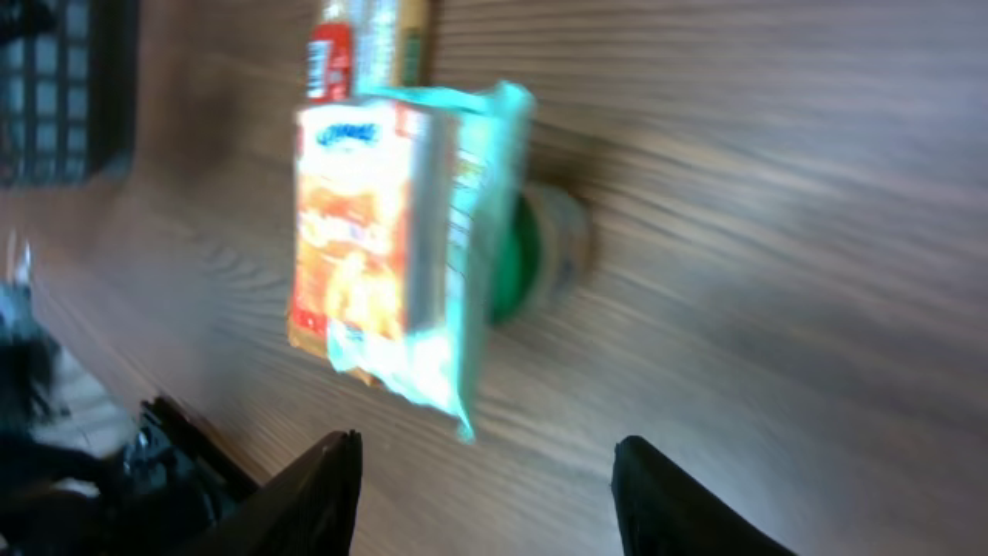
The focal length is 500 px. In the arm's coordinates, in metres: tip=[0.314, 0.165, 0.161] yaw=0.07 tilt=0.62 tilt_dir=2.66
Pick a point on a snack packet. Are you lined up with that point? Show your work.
Snack packet: at (409, 152)
Going straight down, the gripper lands at: (677, 314)
Error right in the picture ≈ -0.053 m
Error up in the picture ≈ 0.065 m
Picture right, in the arm's axes = (cos(yaw), sin(yaw)) = (cos(0.07), sin(0.07)) = (0.998, 0.070)
Picture up, in the arm's axes = (-sin(yaw), cos(yaw)) = (-0.070, 0.998)
Move = error right × picture right + error up × picture up = -0.053 × (0.998, 0.070) + 0.065 × (-0.070, 0.998) = (-0.057, 0.061) m
Target = tip + move = (0.314, 0.165) + (-0.057, 0.061) = (0.257, 0.226) m
Length of the move = √((-0.057)² + 0.061²) = 0.083 m
Lined up (within 0.02 m)? 0.083 ≥ 0.02, so no
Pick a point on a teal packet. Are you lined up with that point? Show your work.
Teal packet: at (437, 372)
Going straight down, the gripper lands at: (677, 314)
Error right in the picture ≈ -0.064 m
Error up in the picture ≈ -0.012 m
Picture right, in the arm's axes = (cos(yaw), sin(yaw)) = (cos(0.07), sin(0.07)) = (0.998, 0.070)
Picture up, in the arm's axes = (-sin(yaw), cos(yaw)) = (-0.070, 0.998)
Move = error right × picture right + error up × picture up = -0.064 × (0.998, 0.070) + (-0.012) × (-0.070, 0.998) = (-0.063, -0.016) m
Target = tip + move = (0.314, 0.165) + (-0.063, -0.016) = (0.251, 0.149) m
Length of the move = √((-0.063)² + (-0.016)²) = 0.065 m
Lined up (within 0.02 m)? 0.065 ≥ 0.02, so no
